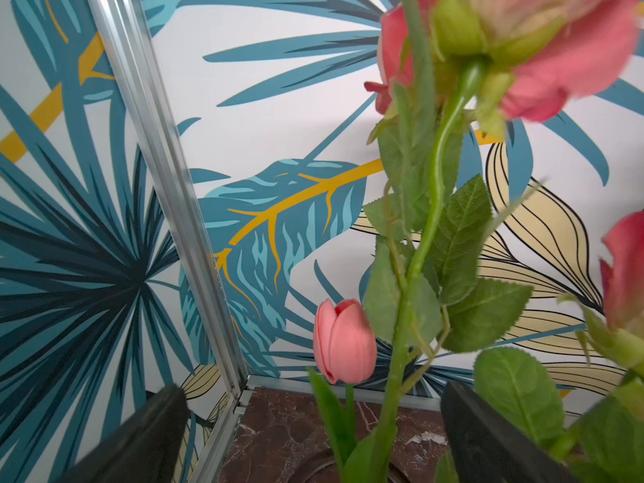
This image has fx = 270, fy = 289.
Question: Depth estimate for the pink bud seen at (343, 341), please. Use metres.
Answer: roughly 0.143 metres

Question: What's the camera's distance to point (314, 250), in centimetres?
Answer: roughly 38.0 centimetres

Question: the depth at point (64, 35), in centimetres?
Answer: roughly 23.7 centimetres

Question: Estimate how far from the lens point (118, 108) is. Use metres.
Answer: roughly 0.290 metres

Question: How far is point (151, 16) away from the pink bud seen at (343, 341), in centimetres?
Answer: roughly 36.5 centimetres

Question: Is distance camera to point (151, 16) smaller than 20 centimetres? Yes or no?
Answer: no

